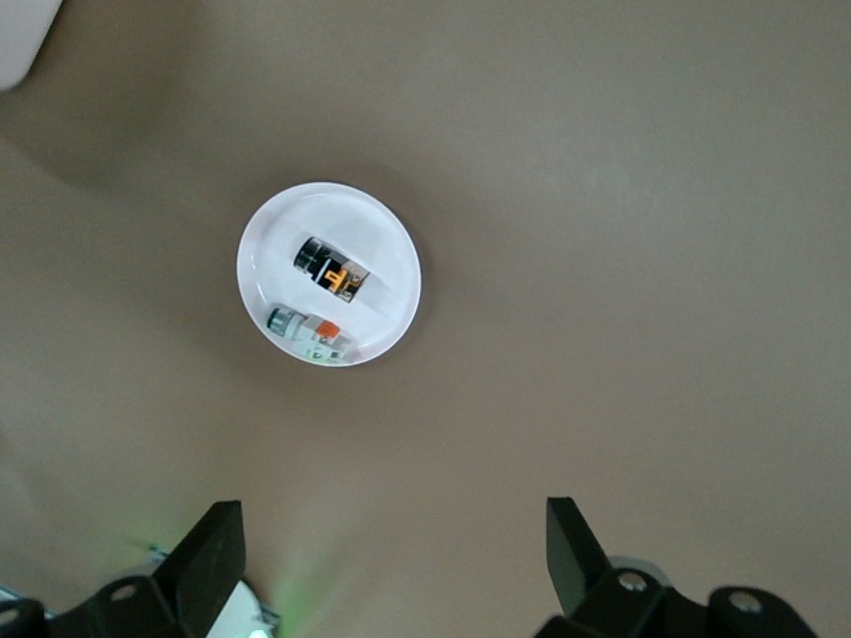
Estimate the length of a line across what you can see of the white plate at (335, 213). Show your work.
True size ≈ 18.2 cm
Edges: (261, 207), (396, 342)
Size in pixels = √((396 − 261)² + (342 − 207)²) = 191 px
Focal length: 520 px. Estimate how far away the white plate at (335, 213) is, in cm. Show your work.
Depth = focal length × true size ÷ size in pixels = 520 × 18.2 ÷ 191 = 49.5 cm
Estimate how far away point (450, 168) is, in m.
0.473
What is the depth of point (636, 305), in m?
0.492
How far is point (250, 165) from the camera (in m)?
0.492
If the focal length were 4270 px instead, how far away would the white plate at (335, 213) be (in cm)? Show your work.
Depth = focal length × true size ÷ size in pixels = 4270 × 18.2 ÷ 191 = 406.9 cm
